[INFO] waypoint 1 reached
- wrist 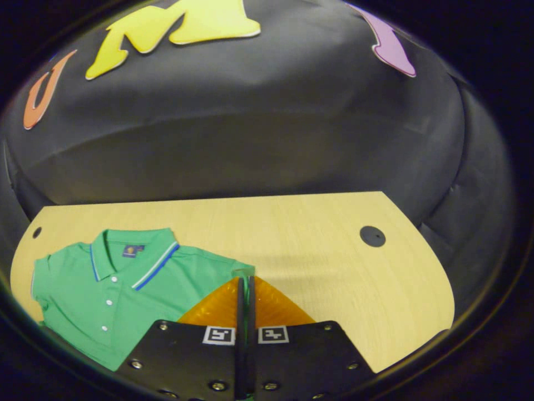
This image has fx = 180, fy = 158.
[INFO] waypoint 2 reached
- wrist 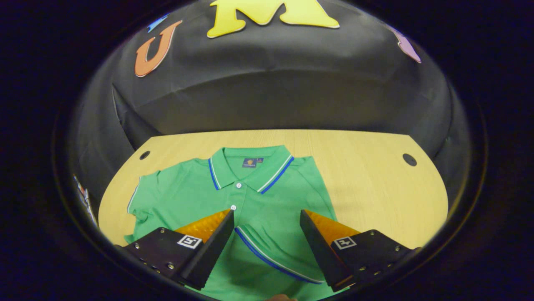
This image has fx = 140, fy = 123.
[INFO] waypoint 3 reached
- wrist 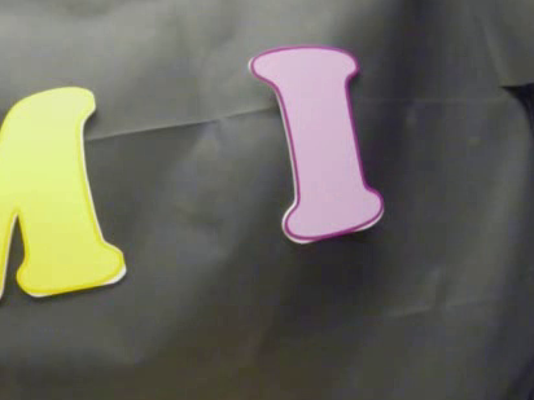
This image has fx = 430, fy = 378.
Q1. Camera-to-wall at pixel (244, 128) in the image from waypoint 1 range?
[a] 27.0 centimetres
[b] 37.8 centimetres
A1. a

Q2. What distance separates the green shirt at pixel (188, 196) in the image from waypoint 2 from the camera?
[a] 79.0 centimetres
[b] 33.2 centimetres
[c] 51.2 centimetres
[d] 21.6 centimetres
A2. d

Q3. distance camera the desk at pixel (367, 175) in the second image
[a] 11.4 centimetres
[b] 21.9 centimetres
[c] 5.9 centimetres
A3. b

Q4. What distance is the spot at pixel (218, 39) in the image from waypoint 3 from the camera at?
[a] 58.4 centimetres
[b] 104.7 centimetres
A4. a

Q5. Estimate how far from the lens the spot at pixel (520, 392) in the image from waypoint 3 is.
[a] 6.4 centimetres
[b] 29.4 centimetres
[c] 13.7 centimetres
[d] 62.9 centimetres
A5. d

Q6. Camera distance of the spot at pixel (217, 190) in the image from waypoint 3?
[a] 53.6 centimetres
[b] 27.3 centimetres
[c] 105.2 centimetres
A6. a

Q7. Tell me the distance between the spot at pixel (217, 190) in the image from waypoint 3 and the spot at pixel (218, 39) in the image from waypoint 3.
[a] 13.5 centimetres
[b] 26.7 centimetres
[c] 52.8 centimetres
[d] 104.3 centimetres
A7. b

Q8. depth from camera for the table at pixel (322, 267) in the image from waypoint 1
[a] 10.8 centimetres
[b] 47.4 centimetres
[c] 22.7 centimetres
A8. c

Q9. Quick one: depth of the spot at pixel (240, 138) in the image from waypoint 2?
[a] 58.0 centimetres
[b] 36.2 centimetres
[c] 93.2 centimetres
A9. b

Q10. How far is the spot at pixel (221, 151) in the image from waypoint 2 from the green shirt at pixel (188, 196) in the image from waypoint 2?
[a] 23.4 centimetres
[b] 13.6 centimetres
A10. b

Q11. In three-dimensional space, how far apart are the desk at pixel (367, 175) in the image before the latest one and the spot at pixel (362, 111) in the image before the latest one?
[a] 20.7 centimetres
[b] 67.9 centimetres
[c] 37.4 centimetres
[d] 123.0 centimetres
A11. a

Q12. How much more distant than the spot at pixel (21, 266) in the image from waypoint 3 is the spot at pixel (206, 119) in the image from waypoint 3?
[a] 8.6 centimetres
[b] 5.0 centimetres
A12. a

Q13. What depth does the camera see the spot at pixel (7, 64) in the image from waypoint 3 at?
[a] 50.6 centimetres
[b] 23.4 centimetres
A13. a

